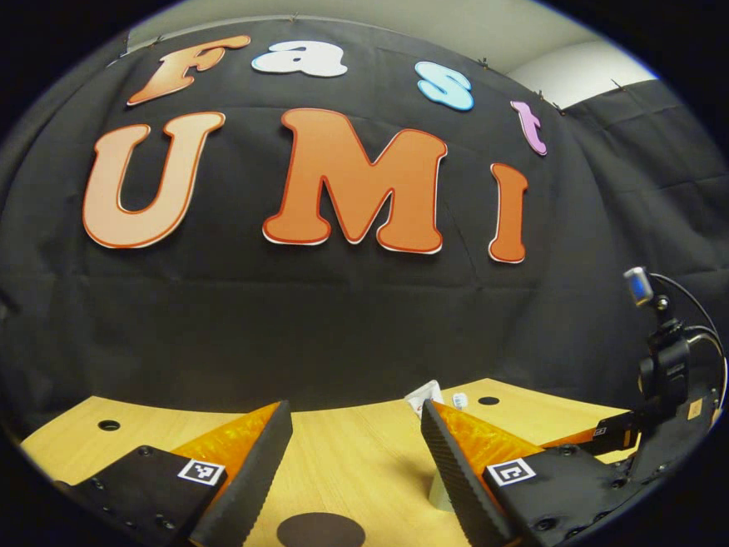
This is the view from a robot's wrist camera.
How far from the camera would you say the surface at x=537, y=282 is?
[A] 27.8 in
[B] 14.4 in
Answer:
A
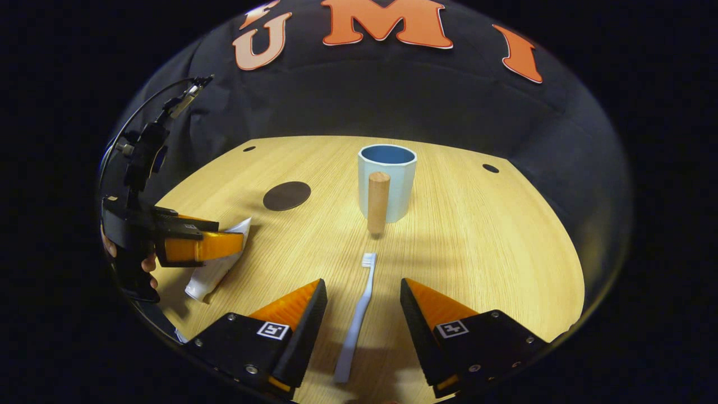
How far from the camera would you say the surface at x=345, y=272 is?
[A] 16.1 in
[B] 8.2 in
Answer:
B
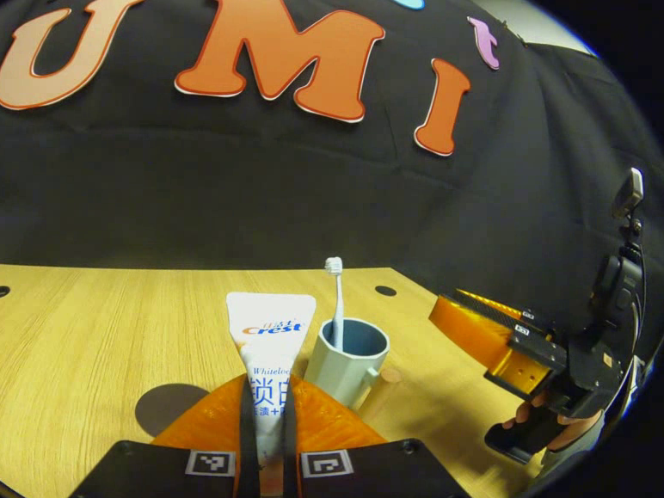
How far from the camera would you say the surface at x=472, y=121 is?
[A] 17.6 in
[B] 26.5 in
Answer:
B
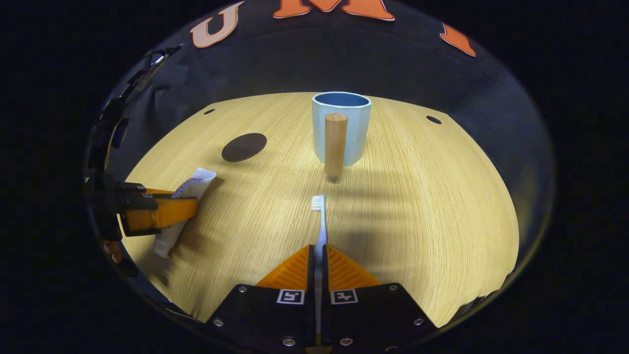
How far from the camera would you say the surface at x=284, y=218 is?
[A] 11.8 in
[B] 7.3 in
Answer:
B
